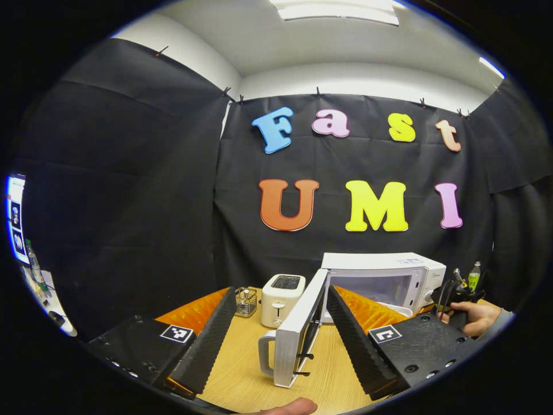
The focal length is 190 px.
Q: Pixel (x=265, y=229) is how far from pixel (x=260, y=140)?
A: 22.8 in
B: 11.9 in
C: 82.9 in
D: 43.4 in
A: A
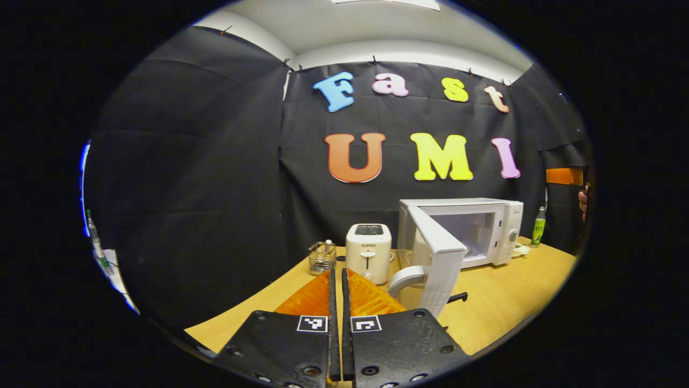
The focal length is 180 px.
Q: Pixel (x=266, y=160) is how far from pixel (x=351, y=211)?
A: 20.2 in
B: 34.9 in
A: A
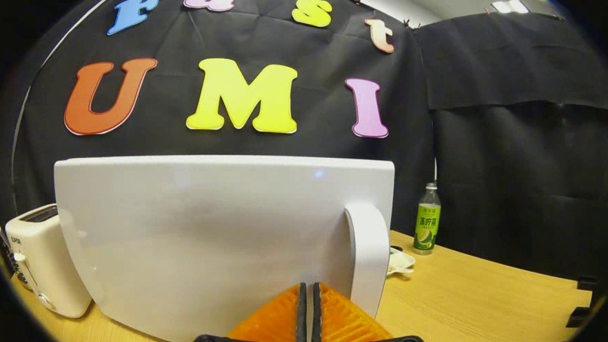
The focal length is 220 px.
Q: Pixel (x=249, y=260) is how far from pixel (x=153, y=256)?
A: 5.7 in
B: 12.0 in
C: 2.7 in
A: C
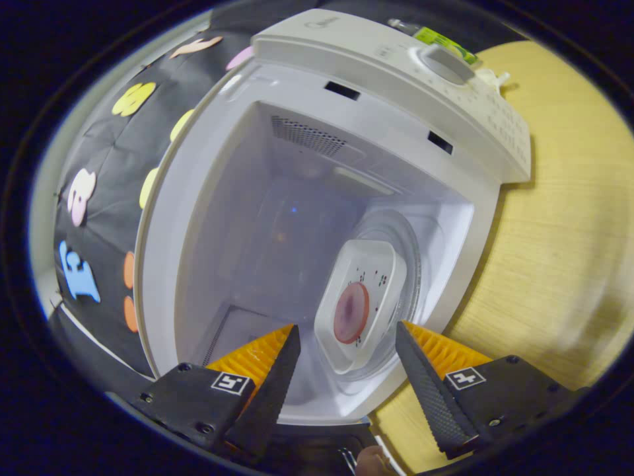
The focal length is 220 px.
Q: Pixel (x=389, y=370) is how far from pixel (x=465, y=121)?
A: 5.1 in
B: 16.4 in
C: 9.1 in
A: C
